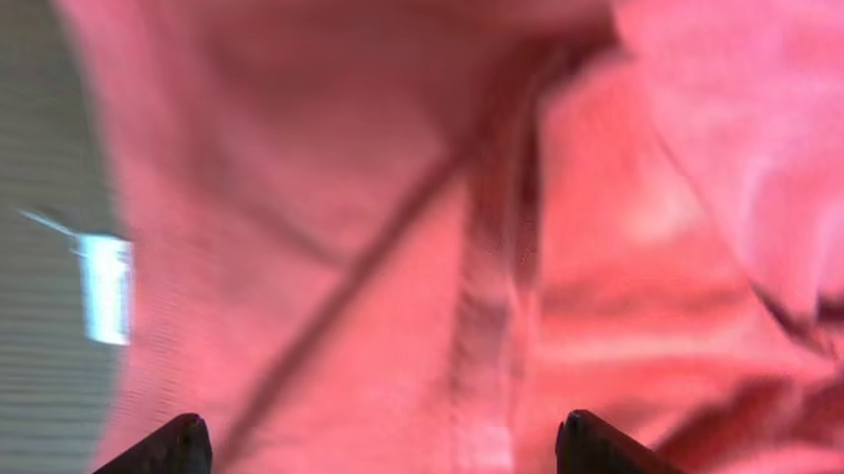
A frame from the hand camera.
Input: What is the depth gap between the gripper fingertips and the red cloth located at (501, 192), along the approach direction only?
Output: About 7.6 cm along the axis.
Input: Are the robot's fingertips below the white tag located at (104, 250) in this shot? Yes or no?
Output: Yes.
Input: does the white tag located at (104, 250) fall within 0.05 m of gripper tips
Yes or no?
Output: No
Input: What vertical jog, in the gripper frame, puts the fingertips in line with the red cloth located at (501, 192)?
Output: Go 2.3 cm up.
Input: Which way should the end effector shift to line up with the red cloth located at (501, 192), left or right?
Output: The answer is right.
